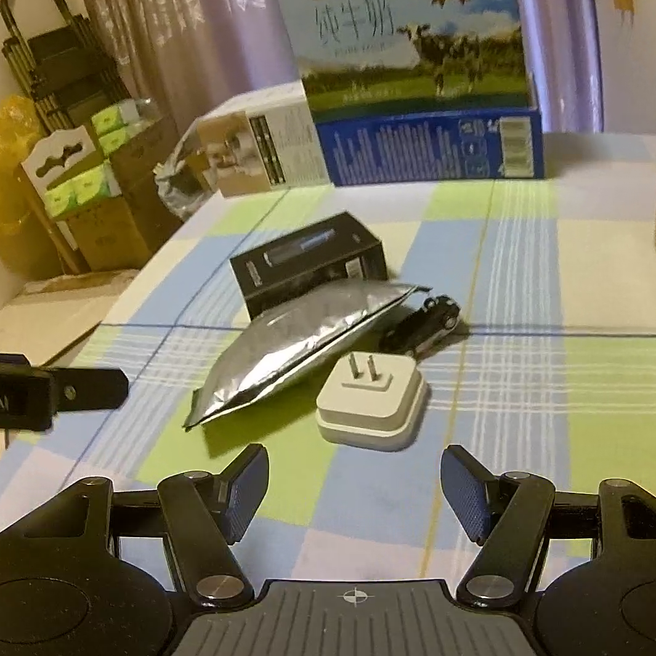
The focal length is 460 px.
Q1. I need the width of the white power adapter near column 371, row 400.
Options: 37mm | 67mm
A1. 67mm

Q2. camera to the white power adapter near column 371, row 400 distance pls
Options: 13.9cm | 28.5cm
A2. 28.5cm

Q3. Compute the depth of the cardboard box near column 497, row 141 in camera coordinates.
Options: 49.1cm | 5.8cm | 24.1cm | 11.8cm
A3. 49.1cm

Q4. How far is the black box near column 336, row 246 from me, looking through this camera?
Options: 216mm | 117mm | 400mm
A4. 400mm

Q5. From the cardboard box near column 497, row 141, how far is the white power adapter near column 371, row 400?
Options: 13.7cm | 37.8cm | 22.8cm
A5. 37.8cm

